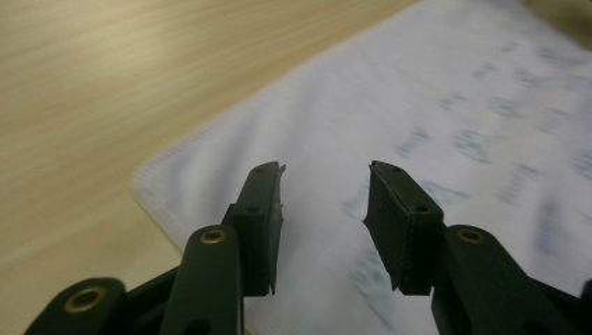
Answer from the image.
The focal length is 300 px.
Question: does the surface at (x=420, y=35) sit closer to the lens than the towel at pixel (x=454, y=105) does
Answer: no

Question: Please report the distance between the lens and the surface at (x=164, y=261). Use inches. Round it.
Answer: 5 in

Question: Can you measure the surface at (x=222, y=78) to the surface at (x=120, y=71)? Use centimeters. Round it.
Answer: 6 cm

